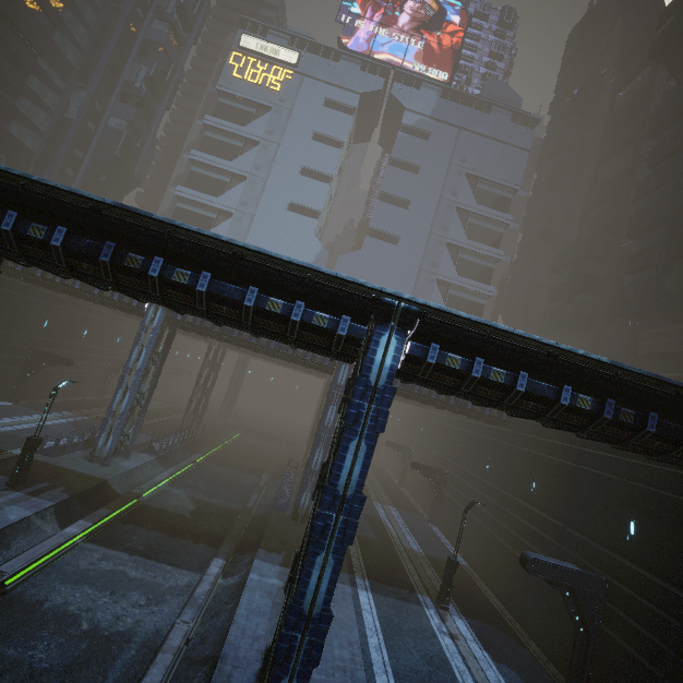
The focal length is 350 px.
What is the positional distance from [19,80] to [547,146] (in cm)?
7435

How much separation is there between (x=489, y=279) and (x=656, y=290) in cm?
2446

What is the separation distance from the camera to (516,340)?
34.1 ft

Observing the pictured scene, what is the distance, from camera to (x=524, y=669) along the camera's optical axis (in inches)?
591

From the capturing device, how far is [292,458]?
4109 centimetres

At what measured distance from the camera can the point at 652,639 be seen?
12.4 m

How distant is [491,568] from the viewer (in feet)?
74.0

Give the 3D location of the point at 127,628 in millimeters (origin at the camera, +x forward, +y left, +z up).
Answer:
(12418, 7653, -10274)

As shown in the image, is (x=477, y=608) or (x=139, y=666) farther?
(x=477, y=608)

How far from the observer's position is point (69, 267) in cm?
995

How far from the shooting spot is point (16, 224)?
9495 millimetres

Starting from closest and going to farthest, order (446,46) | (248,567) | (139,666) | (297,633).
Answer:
(297,633) < (139,666) < (248,567) < (446,46)

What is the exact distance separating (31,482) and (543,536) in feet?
89.7

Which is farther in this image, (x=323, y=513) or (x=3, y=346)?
(x=3, y=346)

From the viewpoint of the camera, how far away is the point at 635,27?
169 feet

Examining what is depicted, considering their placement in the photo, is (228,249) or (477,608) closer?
(228,249)

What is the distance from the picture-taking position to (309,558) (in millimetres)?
8974

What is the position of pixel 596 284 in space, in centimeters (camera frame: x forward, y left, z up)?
(4084, -2991, 670)

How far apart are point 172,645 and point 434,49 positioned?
76.1 m

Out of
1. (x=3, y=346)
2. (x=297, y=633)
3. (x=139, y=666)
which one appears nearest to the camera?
(x=297, y=633)

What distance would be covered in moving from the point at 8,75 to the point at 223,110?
25095mm

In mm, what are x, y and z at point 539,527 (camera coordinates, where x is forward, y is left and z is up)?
(19310, -11056, -10392)

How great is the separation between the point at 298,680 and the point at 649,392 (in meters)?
12.2
